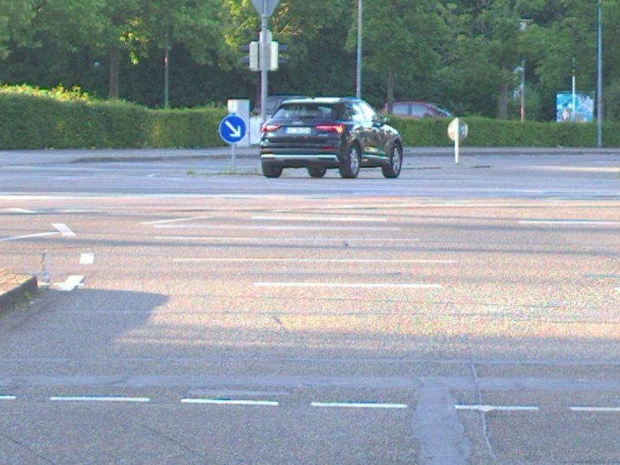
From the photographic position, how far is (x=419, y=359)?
1876cm

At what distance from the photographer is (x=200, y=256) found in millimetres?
28406

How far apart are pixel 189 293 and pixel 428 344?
15.6 ft

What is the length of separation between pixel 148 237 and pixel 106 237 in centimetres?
41

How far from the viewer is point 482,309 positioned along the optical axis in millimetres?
23057

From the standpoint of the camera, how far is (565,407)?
53.4 ft

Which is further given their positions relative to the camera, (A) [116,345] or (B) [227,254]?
(B) [227,254]

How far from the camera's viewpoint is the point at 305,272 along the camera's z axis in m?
26.4

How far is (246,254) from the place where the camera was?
2865cm

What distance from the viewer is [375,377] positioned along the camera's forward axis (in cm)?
1748

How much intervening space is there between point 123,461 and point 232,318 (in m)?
8.06

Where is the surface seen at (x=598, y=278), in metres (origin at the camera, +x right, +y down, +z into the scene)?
(2.54, 0.40, 26.48)

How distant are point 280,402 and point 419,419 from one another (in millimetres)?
988

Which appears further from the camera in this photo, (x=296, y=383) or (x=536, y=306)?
(x=536, y=306)

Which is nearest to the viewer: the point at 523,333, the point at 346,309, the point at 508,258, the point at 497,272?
the point at 523,333

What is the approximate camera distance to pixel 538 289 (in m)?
25.0

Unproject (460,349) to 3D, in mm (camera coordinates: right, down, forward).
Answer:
(971, 754, 19483)

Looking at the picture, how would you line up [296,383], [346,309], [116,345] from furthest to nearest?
[346,309] → [116,345] → [296,383]

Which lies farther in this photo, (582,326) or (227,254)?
(227,254)

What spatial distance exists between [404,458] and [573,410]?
94.3 inches

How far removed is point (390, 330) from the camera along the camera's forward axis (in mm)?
20869

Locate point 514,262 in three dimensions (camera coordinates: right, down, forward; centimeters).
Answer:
(190, 28, 2790)

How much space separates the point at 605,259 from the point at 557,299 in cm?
457
